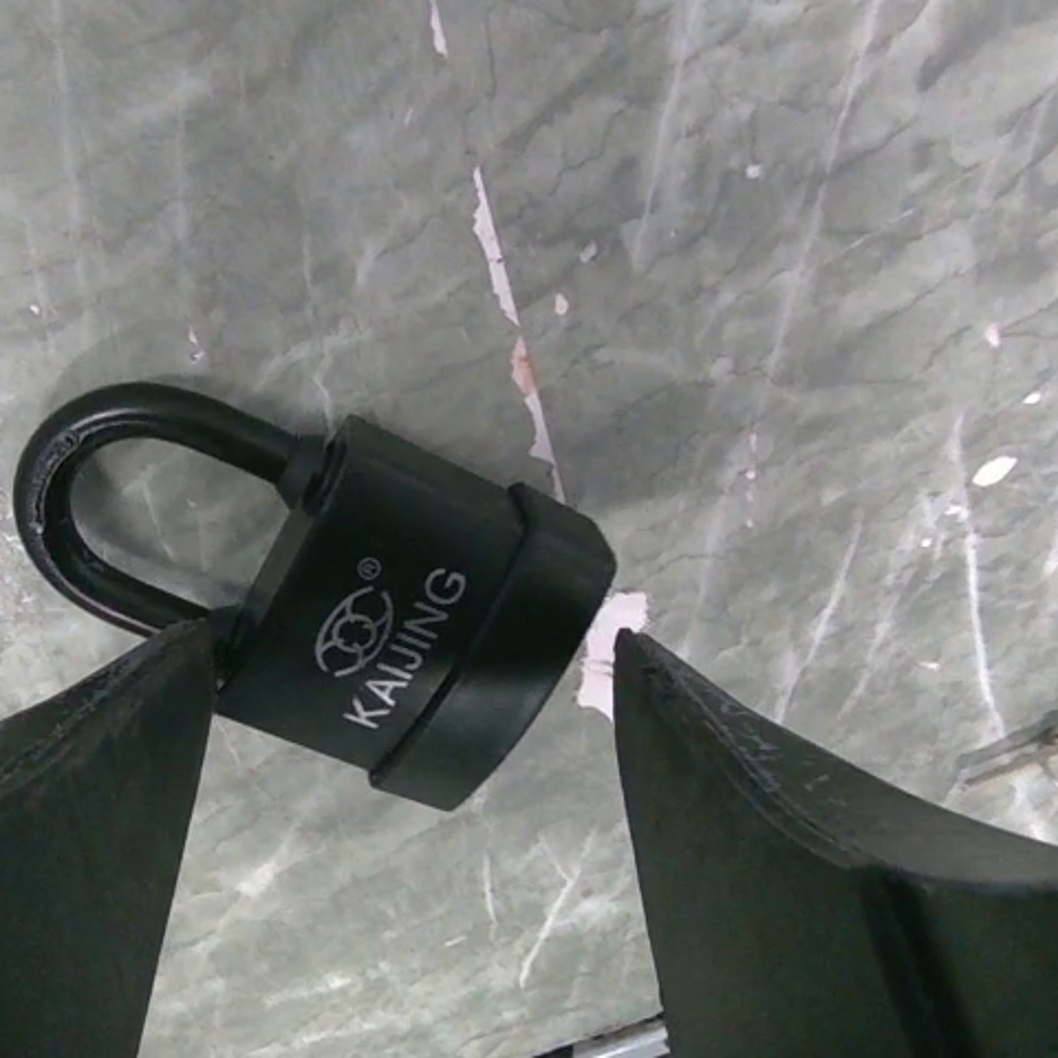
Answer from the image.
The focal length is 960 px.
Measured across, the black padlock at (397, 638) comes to 5.1 cm.
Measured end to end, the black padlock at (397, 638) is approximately 9.1 cm.
